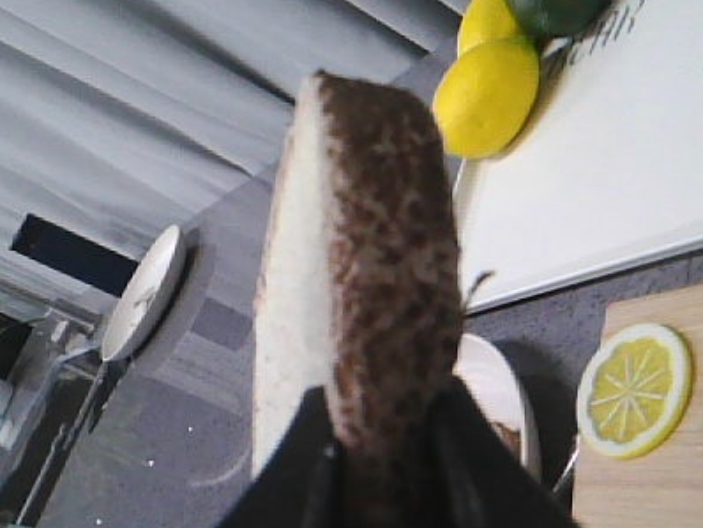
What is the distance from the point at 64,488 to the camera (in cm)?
125.6

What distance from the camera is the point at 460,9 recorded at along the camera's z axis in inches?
30.98

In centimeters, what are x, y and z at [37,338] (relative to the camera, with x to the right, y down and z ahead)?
(-79.7, 18.6, 226.6)

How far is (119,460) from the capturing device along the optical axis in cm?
106.8

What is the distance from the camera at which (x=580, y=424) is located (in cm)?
37.3

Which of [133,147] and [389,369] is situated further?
[133,147]

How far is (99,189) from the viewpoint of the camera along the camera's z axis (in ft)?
4.519

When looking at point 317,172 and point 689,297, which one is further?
point 689,297

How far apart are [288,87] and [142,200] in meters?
0.485

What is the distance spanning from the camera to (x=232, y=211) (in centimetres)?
116.4

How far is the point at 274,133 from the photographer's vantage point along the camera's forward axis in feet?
3.402

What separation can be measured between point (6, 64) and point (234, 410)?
2.012ft

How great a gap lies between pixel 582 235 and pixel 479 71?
0.146 metres

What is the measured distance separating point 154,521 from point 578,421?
0.576m

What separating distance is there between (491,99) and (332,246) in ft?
1.551

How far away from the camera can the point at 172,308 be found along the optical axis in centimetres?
119.0

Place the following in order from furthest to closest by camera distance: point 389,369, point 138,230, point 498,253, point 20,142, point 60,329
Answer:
point 60,329 > point 138,230 > point 20,142 > point 498,253 > point 389,369

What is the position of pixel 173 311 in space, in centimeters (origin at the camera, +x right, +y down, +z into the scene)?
(-23.8, 6.3, 118.0)

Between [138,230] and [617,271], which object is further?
[138,230]

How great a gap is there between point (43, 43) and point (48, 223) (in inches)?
19.95

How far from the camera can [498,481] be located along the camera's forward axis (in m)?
0.087

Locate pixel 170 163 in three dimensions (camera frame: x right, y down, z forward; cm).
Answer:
(-25.4, -14.2, 122.3)

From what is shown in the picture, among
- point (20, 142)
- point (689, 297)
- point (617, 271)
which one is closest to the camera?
point (689, 297)
